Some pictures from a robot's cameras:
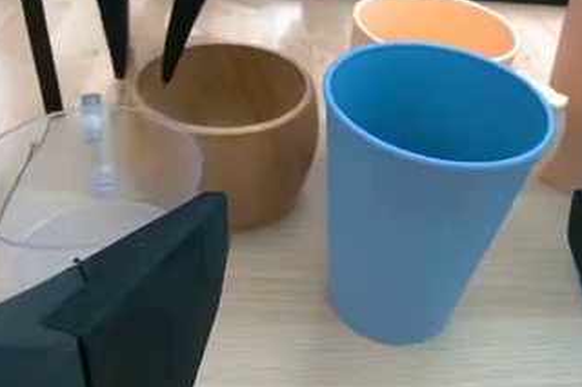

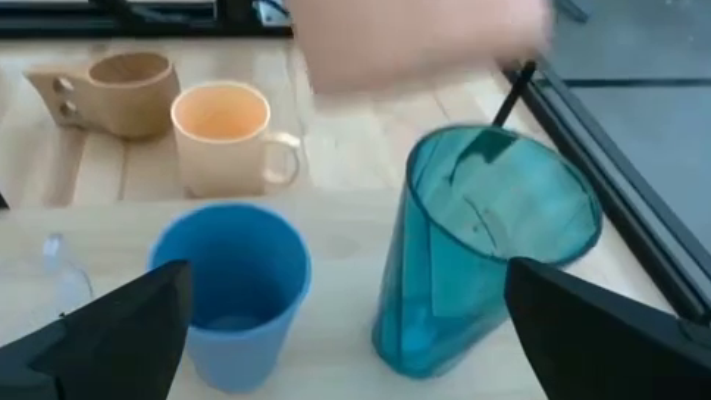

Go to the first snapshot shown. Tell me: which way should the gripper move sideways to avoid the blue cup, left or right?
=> left
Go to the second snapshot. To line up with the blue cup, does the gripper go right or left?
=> left
